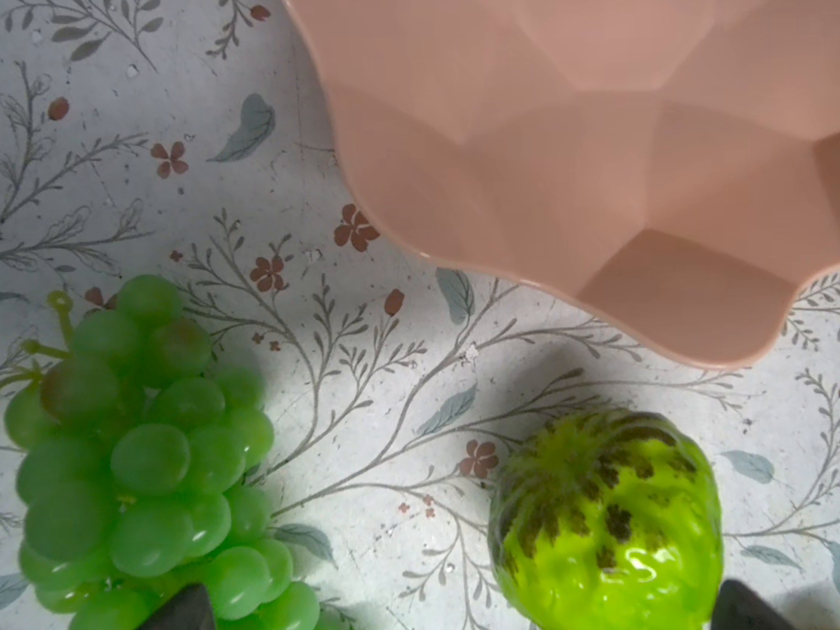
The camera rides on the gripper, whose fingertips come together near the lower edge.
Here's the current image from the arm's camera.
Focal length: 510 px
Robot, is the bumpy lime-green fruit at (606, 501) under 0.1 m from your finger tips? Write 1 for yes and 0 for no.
1
